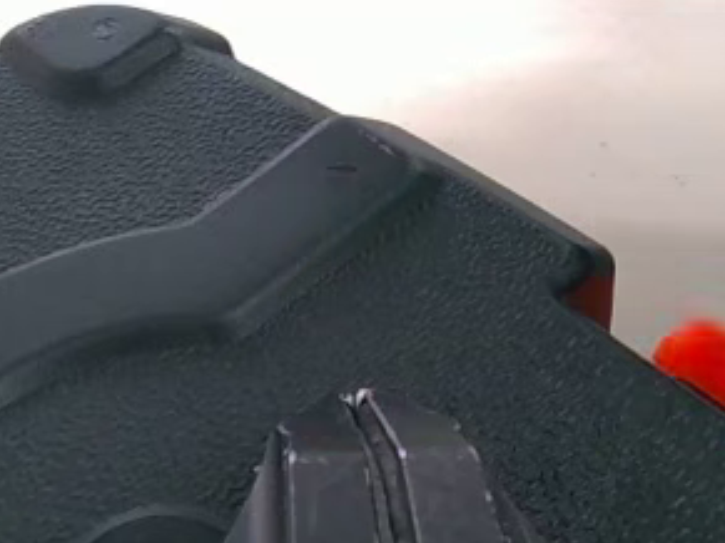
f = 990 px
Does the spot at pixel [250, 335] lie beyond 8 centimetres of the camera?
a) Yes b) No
a)
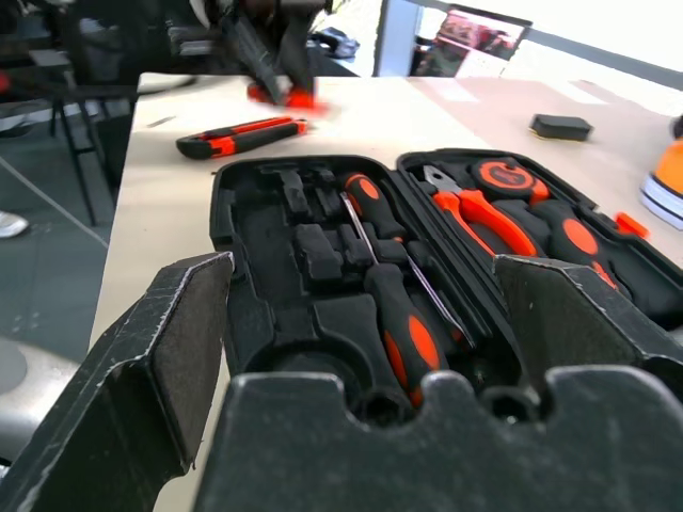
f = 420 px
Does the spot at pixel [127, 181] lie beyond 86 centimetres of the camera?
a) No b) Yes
a)
